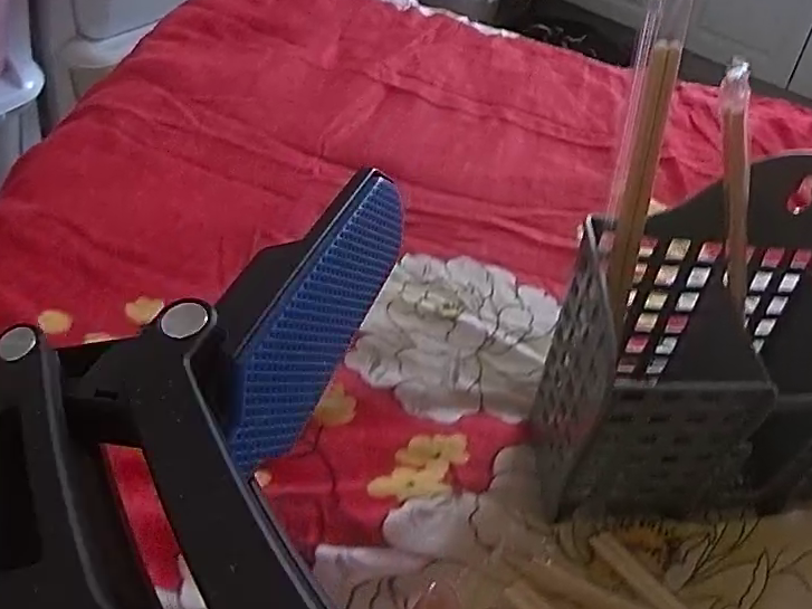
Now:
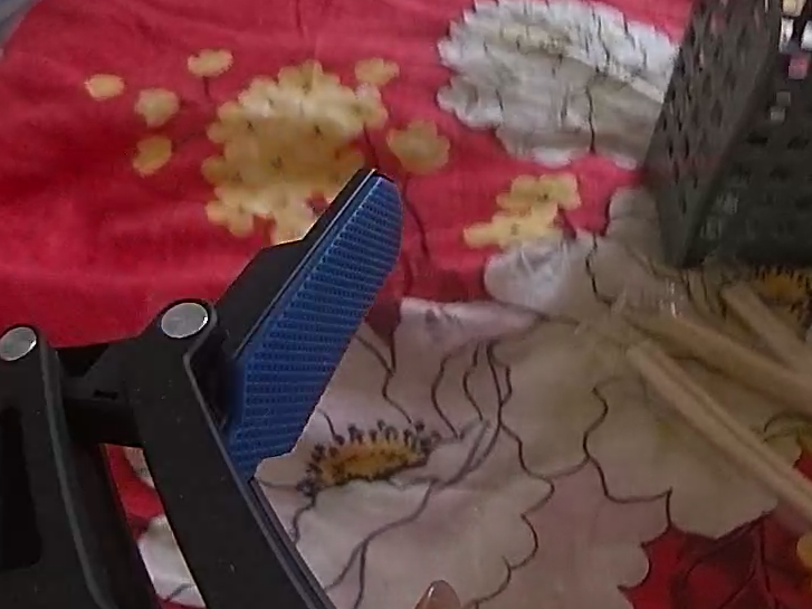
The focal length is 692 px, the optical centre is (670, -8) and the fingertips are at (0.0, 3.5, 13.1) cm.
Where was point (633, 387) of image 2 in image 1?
out of view
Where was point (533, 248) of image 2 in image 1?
[425, 503]
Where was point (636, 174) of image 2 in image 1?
[520, 430]
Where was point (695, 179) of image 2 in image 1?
[564, 451]
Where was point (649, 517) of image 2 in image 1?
out of view
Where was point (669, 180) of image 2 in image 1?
[546, 443]
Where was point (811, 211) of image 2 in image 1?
[668, 480]
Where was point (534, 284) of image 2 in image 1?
[425, 535]
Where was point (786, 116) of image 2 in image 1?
[632, 424]
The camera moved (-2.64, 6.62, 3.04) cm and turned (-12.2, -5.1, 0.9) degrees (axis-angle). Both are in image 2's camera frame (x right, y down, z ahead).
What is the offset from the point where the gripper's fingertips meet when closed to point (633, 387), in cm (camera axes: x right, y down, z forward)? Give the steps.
Same point in image 1: out of view, so can't triangulate
Depth ~ 18.7 cm
Right of the camera ~ -1.2 cm
Down from the camera ~ 12.2 cm
Offset = (right, down, depth) - fingertips = (-1.2, 12.2, 18.7) - (0.0, 3.5, 13.1) = (-1.2, 8.7, 5.6) cm
Is that point where the fingertips would close? no
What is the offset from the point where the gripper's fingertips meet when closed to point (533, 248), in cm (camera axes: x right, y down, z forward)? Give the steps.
Same point in image 1: (425, 503)
Lens distortion: too large to triangulate
Depth ~ 21.2 cm
Right of the camera ~ -4.5 cm
Down from the camera ~ 8.4 cm
Offset = (right, down, depth) - fingertips = (-4.5, 8.4, 21.2) - (0.0, 3.5, 13.1) = (-4.5, 4.9, 8.1) cm
Is that point where the fingertips would close? no
